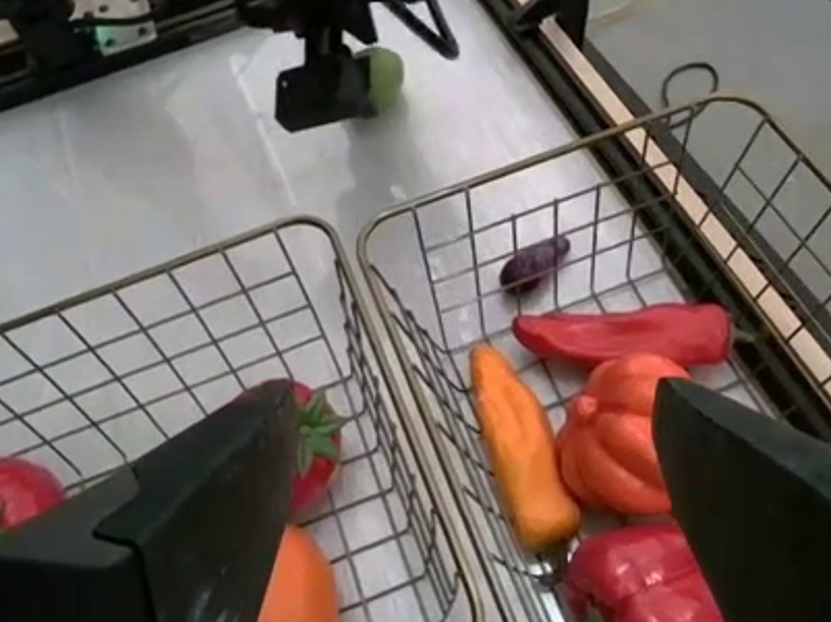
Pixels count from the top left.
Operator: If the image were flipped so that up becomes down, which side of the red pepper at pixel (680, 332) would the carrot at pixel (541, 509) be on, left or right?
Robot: left
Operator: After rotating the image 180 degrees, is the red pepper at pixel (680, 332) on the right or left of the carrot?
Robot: left
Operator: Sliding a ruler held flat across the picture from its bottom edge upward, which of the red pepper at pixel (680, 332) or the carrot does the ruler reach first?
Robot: the carrot
